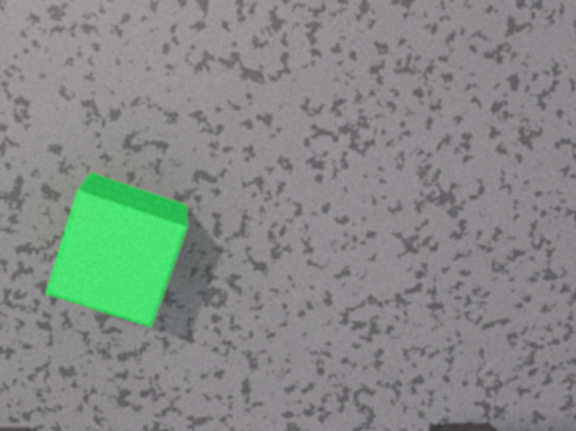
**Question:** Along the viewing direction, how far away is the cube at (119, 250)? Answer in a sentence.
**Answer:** The cube at (119, 250) sits about 0.214 m away.

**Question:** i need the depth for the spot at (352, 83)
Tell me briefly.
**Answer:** About 0.249 m.

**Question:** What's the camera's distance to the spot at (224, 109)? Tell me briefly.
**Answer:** About 0.245 m.

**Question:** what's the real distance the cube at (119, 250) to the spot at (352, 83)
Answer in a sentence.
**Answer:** It comes to 0.098 m.

